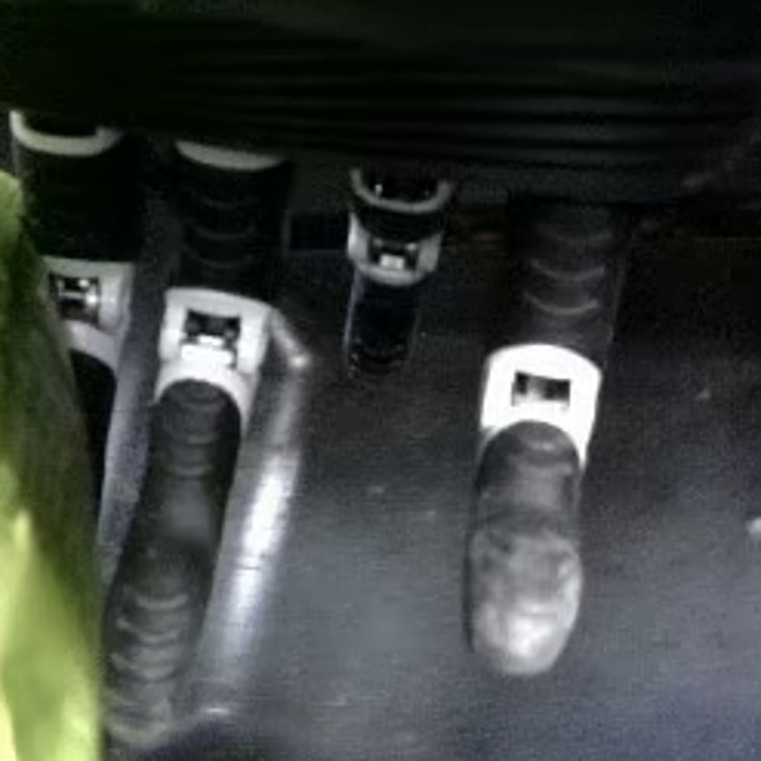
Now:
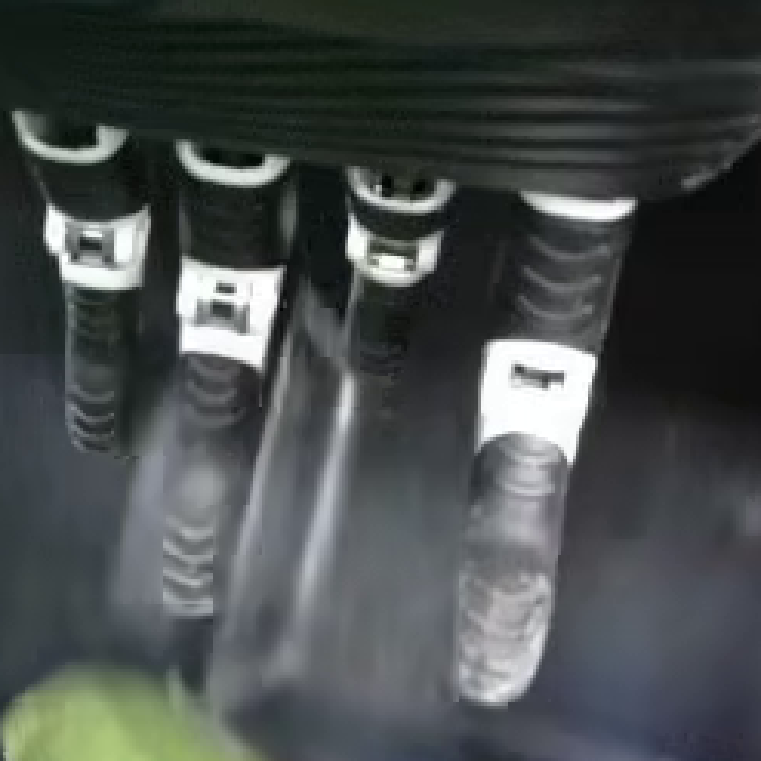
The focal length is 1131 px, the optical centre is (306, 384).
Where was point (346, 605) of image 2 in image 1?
[292, 637]
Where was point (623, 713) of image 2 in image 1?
[673, 741]
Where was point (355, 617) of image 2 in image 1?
[304, 652]
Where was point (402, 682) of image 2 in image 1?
[366, 730]
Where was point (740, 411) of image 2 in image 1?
out of view
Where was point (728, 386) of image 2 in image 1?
out of view
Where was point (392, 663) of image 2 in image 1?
[353, 707]
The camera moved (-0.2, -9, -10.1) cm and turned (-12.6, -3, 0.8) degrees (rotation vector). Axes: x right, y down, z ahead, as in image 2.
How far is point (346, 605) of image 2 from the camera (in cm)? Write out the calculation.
Match in image 1: (292, 637)
Lens distortion: small
Corrected for the turn = (292, 637) rotated by (12.6, 3, -0.8) degrees = (353, 384)
Parallax in y = 384 − 605 = -221 px
Pixels from centre = 384 − 384 = 0 px
Depth = (focal length × move down − pixels from centre × move ahead) ÷ parallax = (1131 × (-9) − 0 × (-10.1)) ÷ (-221) = (-10179 − 0) ÷ (-221) = -10179 ÷ (-221) = 46.1 cm
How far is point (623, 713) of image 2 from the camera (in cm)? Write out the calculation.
Match in image 1: (673, 741)
Lens distortion: too large to triangulate
Depth by eye ≈ 39.2 cm
